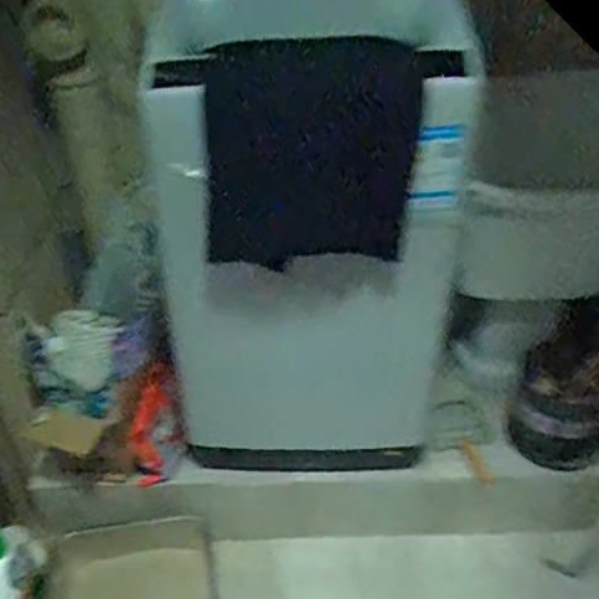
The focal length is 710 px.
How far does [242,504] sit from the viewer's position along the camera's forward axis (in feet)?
4.986

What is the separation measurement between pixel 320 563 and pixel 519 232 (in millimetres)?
813

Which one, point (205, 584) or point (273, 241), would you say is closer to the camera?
point (273, 241)

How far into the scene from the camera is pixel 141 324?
1384mm

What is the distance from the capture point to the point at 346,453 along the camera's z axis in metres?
1.520

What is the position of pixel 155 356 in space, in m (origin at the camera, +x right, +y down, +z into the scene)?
(-0.281, 0.112, 1.357)

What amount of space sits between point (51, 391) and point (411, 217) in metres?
0.755

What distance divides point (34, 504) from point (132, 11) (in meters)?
1.049

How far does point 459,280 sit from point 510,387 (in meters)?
0.286

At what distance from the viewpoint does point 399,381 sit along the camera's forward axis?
1433mm

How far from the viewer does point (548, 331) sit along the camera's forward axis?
1.503 metres

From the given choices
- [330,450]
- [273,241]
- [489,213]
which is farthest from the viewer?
[330,450]

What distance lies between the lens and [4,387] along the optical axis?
1.328 meters

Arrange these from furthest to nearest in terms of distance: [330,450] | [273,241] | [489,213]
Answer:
1. [330,450]
2. [489,213]
3. [273,241]

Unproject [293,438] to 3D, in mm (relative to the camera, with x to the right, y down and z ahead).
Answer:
(-13, 290, 1456)

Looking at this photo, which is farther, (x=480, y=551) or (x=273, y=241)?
(x=480, y=551)

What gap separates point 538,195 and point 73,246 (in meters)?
0.902

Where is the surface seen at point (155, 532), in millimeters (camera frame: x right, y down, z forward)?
(-314, 509, 1489)

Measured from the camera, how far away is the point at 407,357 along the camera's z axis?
4.585ft

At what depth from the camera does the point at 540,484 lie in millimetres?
1535

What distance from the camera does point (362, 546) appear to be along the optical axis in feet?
5.128

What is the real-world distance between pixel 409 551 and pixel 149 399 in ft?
2.219

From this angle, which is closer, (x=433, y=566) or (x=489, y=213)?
(x=489, y=213)
